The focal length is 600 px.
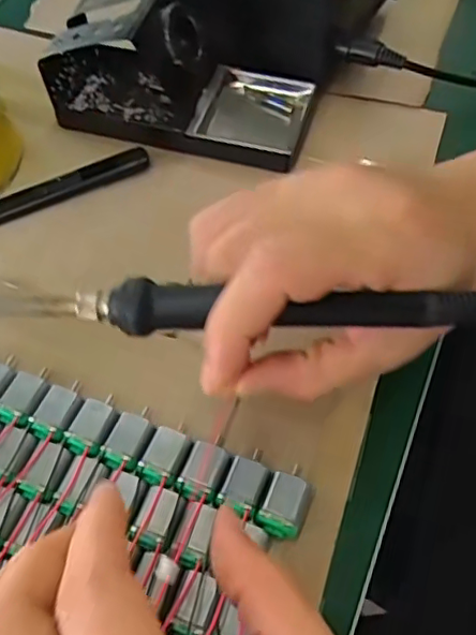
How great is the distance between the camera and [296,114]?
0.406 metres

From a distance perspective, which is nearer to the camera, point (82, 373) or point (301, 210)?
point (301, 210)

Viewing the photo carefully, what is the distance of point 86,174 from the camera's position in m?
0.374

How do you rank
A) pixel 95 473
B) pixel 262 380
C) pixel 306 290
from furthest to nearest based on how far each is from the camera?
pixel 95 473 → pixel 262 380 → pixel 306 290

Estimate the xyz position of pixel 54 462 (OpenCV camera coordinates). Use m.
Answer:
(-0.086, 0.068, 0.273)

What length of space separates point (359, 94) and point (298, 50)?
0.050 meters

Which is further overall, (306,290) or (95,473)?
(95,473)

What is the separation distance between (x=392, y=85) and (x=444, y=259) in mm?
235

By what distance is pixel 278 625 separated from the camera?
0.168 meters

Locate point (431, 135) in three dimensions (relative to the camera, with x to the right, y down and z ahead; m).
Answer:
(0.128, -0.120, 0.417)

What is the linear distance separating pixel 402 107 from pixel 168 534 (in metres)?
0.311

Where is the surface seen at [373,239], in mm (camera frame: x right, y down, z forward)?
(44, -25, 204)

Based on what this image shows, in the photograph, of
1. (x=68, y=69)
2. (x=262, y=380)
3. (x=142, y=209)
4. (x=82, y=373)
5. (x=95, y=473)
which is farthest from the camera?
(x=68, y=69)

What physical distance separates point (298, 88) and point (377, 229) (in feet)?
0.786

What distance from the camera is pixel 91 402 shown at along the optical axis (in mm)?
288

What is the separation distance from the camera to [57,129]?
1.353 feet

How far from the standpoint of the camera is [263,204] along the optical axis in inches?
8.82

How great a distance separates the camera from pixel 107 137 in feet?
1.324

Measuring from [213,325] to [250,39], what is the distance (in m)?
0.283

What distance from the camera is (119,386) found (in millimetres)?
301

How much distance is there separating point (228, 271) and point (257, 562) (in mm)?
101

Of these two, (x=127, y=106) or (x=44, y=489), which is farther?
(x=127, y=106)

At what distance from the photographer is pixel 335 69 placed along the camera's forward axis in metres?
0.414
